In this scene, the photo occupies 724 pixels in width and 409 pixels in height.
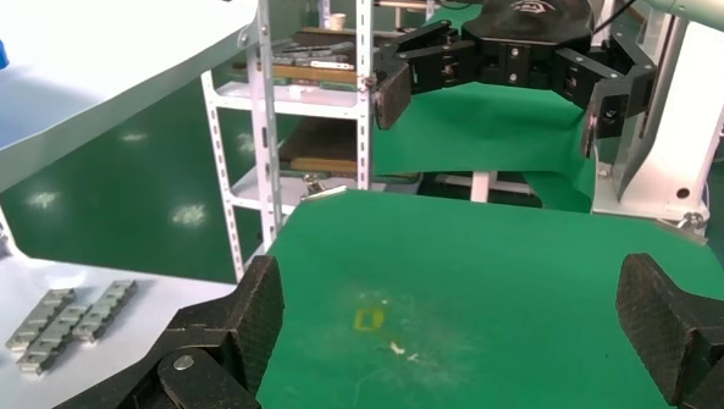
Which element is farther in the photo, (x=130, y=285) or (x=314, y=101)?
(x=314, y=101)

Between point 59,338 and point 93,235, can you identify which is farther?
point 93,235

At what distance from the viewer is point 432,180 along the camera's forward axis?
2107 mm

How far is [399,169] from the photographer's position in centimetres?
131.3

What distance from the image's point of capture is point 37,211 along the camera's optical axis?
6.716ft

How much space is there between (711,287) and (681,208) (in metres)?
1.196

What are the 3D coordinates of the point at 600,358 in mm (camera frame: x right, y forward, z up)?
(241, 508, -155)

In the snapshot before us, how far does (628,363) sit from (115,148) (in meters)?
2.424

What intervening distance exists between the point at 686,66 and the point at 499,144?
2.231 feet

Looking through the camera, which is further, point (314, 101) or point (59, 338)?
point (314, 101)

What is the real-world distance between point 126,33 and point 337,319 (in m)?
0.339

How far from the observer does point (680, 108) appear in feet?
4.897

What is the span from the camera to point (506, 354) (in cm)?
51.3

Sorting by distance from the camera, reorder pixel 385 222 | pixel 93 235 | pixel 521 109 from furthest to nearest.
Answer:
pixel 93 235
pixel 521 109
pixel 385 222

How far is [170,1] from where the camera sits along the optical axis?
54.9 centimetres

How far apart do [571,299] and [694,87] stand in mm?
1217

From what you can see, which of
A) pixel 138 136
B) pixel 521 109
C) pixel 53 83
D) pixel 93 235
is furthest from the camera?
pixel 138 136

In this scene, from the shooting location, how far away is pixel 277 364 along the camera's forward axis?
50.4 centimetres

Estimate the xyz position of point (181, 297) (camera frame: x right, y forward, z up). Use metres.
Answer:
(-0.237, 0.720, -0.124)

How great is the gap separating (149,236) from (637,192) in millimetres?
1657

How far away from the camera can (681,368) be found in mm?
114

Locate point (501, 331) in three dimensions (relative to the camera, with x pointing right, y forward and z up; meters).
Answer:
(0.146, 0.539, -0.133)

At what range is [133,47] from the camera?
494 mm
